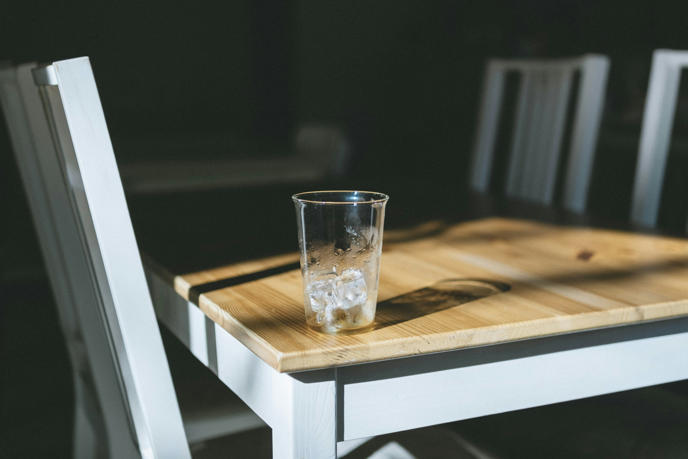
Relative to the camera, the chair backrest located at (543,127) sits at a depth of 2170 mm.
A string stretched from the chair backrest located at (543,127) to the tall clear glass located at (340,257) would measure 1240 mm.
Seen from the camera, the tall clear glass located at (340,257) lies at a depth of 1051 mm.
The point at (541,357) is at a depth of 1131 mm.
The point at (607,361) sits 1165 mm from the camera.
